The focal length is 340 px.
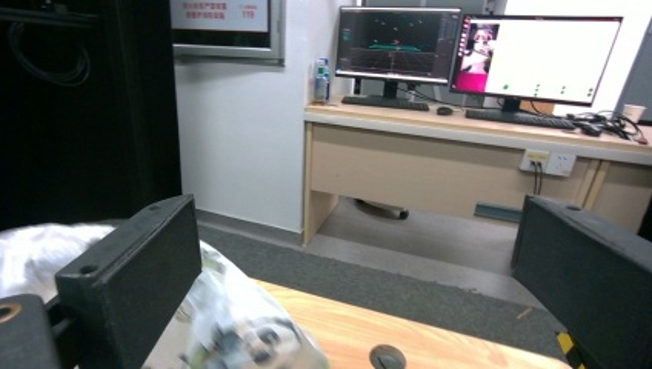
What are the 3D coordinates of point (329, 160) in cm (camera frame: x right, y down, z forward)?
(2.2, -11.2, 159.8)

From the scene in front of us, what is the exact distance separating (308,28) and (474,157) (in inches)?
34.10

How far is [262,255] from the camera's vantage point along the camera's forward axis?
1674mm

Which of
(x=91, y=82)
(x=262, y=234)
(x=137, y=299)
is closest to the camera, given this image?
(x=137, y=299)

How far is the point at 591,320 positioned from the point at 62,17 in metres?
1.615

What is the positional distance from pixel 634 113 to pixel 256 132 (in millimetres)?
1727

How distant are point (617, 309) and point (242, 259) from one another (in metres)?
1.675

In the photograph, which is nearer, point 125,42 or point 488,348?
point 488,348

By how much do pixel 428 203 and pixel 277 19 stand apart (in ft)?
3.367

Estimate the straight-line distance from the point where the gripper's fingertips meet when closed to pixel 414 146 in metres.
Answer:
1.380

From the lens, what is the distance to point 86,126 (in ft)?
4.720

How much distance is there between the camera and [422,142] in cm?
141.3

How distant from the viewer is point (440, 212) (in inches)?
59.05

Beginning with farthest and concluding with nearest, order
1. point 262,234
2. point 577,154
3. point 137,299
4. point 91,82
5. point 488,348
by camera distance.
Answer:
point 262,234 → point 91,82 → point 577,154 → point 488,348 → point 137,299

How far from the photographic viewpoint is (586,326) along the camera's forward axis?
72mm

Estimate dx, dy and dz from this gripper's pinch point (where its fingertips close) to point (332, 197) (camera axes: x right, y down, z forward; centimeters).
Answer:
(4.0, 7.9, 201.2)

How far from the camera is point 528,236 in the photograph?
8.8 centimetres

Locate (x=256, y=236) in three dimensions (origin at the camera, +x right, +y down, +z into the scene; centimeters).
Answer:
(-38.1, 28.6, 184.3)

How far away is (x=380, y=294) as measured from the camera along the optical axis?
1.453 m

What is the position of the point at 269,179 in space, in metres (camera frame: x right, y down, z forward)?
(-0.283, -0.025, 1.712)

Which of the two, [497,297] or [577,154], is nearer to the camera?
[577,154]

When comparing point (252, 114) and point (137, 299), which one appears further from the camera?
point (252, 114)

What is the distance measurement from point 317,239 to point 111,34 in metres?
1.313

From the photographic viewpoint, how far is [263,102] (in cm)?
156.5

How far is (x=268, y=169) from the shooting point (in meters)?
1.693

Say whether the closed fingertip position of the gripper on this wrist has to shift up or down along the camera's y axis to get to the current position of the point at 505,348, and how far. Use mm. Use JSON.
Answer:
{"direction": "down", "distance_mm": 231}

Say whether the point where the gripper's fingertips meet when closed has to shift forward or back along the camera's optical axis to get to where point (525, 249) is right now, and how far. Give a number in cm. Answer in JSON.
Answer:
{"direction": "back", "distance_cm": 2.2}
